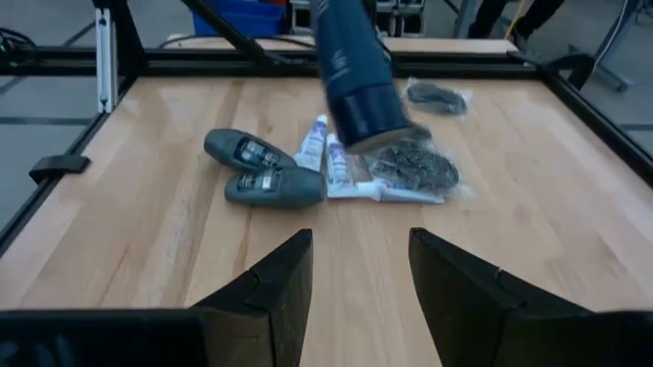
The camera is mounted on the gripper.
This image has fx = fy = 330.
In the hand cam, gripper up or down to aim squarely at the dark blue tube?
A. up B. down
A.
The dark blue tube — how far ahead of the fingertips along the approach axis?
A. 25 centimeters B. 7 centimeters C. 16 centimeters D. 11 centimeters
B.
